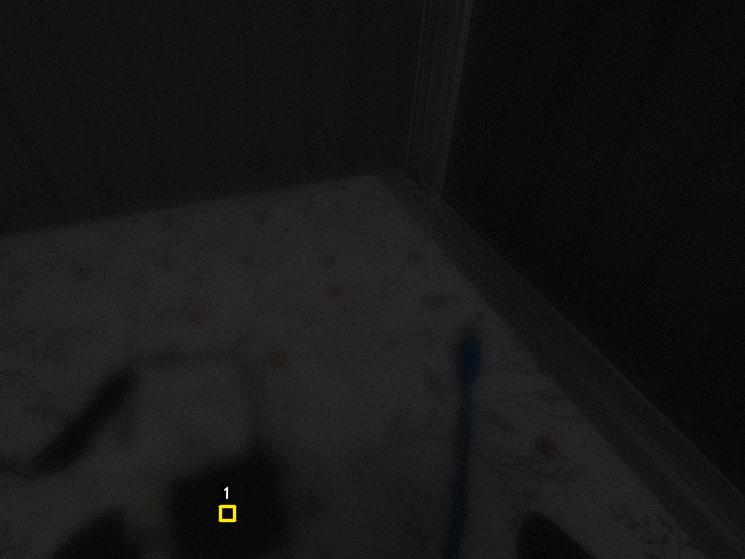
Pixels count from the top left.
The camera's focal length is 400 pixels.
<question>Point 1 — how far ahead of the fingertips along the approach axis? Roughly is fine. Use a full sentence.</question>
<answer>Point 1 lies ahead of the gripper tips, along the gripper axis, by 2 inches.</answer>
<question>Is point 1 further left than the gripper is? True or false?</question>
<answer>true</answer>
